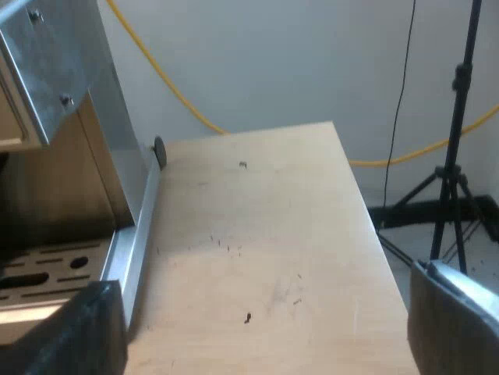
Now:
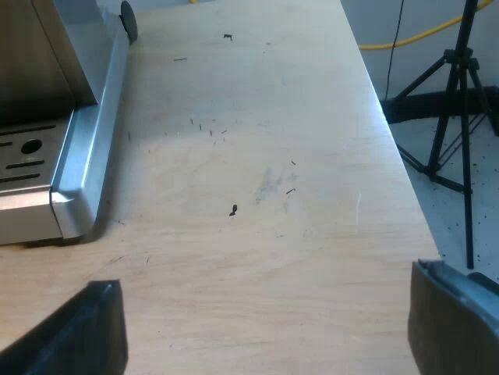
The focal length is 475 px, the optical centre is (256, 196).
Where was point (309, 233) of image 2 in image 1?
[314, 340]
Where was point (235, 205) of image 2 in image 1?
[249, 314]
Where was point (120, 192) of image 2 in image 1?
[149, 301]
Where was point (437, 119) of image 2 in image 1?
[433, 224]
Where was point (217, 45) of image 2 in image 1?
[234, 172]
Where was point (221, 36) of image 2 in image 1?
[237, 164]
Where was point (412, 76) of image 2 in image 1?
[408, 188]
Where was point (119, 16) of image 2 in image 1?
[153, 149]
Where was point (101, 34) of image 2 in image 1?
[140, 167]
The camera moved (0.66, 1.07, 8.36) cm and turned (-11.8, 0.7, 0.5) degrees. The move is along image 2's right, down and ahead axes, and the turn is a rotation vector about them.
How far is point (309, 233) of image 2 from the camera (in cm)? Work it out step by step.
In image 1: (314, 340)
Lens distortion: small
Corrected for the turn = (314, 340) rotated by (11.8, -0.7, -0.5) degrees = (307, 238)
Disparity in y = 238 - 233 = 5 px, too small to triangulate
Estimated depth: about 40.4 cm
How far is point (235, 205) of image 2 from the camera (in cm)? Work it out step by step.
In image 1: (249, 314)
Lens distortion: small
Corrected for the turn = (249, 314) rotated by (11.8, -0.7, -0.5) degrees = (244, 214)
Disparity in x = 244 - 235 = 9 px, too small to triangulate
Estimated depth: about 43.4 cm
